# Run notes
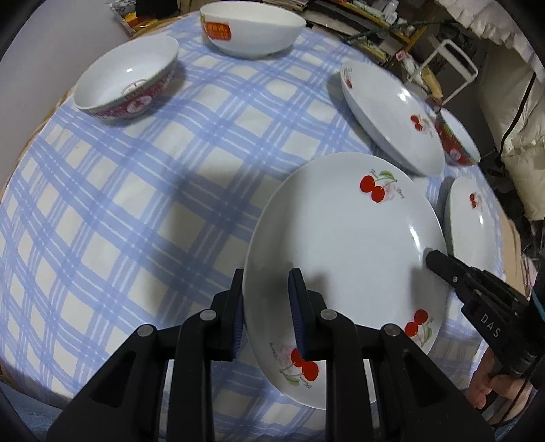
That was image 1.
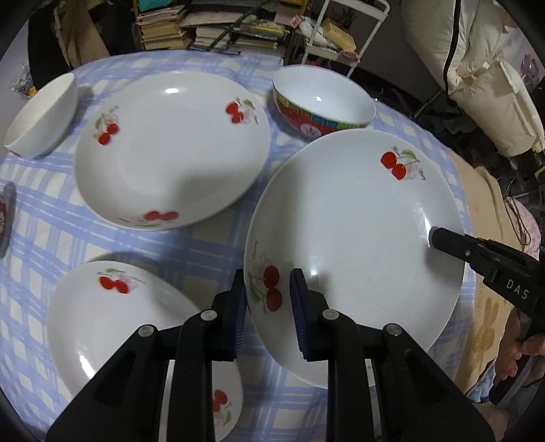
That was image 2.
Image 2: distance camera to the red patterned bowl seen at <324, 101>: 22.8 centimeters
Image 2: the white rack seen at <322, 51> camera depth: 51.9 centimeters
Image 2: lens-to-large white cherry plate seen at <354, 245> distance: 14.4 centimeters
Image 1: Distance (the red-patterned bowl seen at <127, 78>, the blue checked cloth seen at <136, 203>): 15.6 centimeters
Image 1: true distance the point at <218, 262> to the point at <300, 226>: 6.5 centimeters
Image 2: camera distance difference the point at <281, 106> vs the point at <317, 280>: 3.5 centimeters
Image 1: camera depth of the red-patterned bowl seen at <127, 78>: 15.3 centimeters
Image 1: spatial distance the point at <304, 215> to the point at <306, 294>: 6.1 centimeters
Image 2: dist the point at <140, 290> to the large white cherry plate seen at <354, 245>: 16.7 centimeters
